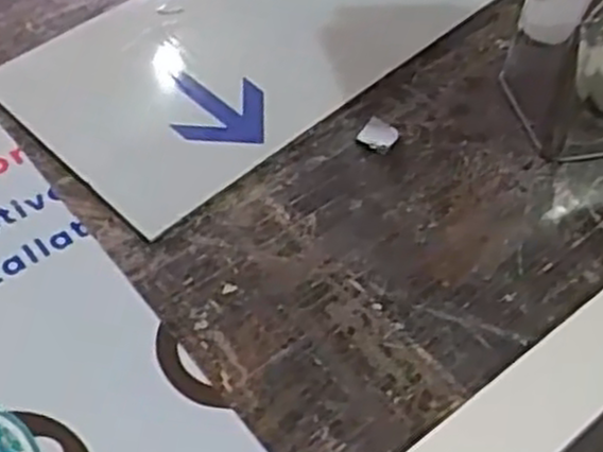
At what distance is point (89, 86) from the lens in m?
0.634

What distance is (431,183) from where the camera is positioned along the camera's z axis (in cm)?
60.0

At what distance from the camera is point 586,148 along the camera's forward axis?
0.630 meters

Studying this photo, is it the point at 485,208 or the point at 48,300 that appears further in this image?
the point at 485,208

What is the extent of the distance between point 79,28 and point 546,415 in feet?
1.534

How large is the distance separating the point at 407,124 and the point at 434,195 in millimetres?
73

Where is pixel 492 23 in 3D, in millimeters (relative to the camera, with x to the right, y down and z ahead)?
(168, -178, 719)

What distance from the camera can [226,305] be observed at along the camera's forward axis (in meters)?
0.521

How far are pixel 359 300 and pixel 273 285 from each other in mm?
56

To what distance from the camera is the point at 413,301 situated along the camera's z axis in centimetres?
53.2

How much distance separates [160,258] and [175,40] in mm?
214

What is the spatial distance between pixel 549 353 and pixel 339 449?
13.6cm

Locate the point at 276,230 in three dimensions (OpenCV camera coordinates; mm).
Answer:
(-17, 3, 562)

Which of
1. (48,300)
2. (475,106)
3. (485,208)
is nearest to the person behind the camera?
(48,300)

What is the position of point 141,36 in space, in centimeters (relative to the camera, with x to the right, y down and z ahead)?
(-13.0, -15.5, 66.4)

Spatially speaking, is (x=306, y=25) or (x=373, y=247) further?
(x=306, y=25)

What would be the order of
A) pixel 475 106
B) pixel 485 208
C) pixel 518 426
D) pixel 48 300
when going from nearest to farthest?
pixel 518 426 → pixel 48 300 → pixel 485 208 → pixel 475 106

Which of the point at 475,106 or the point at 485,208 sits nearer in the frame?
the point at 485,208

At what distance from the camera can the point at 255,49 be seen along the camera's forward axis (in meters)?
0.669

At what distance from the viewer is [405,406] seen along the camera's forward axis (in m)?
0.487

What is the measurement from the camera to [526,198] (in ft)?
1.959

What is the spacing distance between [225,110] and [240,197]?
0.275ft

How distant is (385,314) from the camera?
0.526 meters
